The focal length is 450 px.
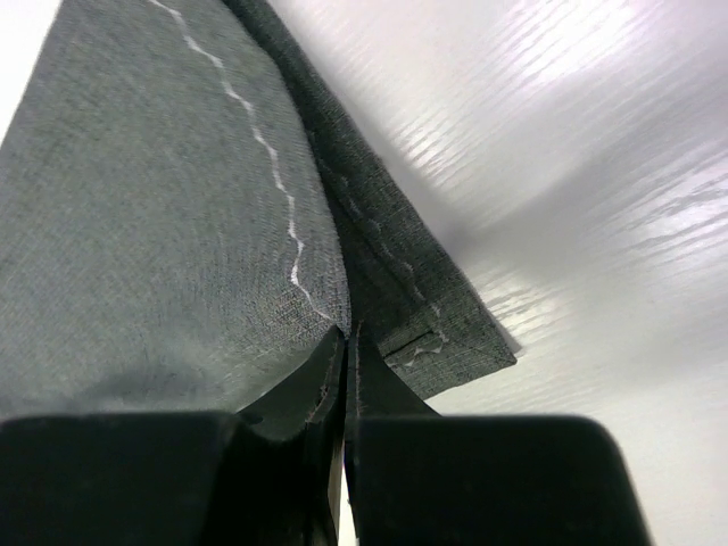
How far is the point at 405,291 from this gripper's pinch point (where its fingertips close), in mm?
44

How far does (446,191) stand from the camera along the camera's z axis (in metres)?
0.173

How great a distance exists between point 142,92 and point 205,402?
0.158 meters

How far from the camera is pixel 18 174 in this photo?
0.226 m

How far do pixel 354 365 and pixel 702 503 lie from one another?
0.549 feet

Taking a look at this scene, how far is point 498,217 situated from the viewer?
0.553 ft

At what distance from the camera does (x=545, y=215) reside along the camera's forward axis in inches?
6.37

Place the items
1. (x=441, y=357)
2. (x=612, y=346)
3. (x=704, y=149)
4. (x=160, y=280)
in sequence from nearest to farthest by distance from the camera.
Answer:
(x=704, y=149)
(x=612, y=346)
(x=441, y=357)
(x=160, y=280)

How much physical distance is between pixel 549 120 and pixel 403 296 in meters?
0.085

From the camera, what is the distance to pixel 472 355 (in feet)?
0.621

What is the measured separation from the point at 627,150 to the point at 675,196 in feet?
0.070

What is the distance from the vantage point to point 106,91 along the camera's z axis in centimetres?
19.2

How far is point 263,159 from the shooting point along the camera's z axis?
0.592ft

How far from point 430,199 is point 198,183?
3.93 inches

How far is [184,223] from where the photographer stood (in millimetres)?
204

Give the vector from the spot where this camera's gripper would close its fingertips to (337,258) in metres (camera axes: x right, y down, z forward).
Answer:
(-0.006, -0.026, 0.033)

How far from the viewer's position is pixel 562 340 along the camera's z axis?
0.574ft

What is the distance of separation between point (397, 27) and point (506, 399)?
0.154 m

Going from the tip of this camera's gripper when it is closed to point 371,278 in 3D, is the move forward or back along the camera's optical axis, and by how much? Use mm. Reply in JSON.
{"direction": "forward", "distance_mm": 38}

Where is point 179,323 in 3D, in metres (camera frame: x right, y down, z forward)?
(-0.096, 0.024, 0.229)

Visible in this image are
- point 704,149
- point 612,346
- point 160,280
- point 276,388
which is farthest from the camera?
point 160,280

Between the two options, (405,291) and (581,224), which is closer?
(581,224)

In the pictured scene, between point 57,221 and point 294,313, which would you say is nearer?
point 294,313

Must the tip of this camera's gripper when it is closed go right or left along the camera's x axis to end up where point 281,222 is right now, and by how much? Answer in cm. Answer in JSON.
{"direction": "left", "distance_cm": 3.0}

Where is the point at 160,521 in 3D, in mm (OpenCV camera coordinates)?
(-14, 16, 30)

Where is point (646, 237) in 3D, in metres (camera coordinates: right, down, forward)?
(0.095, -0.013, 0.151)

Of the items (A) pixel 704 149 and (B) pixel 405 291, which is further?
(B) pixel 405 291
